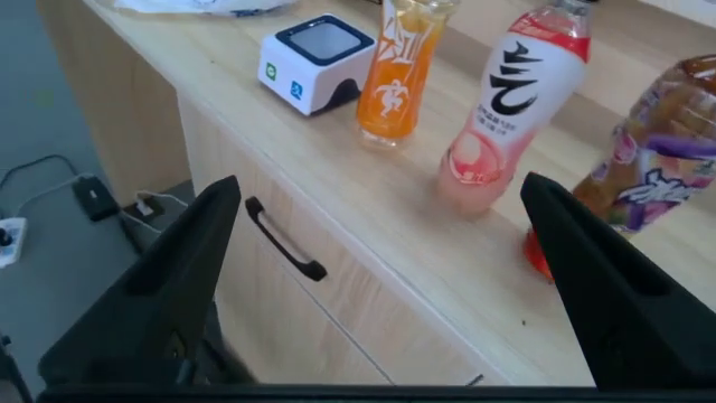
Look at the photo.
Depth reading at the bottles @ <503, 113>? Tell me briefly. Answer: 11 inches or so.
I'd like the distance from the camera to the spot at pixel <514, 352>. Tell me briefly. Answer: Approximately 11 inches.
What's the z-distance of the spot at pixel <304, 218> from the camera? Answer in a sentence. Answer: The spot at pixel <304, 218> sits about 14 inches away.
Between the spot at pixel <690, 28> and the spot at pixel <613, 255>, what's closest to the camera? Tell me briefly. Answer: the spot at pixel <613, 255>
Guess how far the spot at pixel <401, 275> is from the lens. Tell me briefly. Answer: Approximately 12 inches.
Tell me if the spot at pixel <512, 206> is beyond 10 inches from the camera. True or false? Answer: True
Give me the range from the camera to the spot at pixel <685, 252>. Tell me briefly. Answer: Roughly 14 inches.
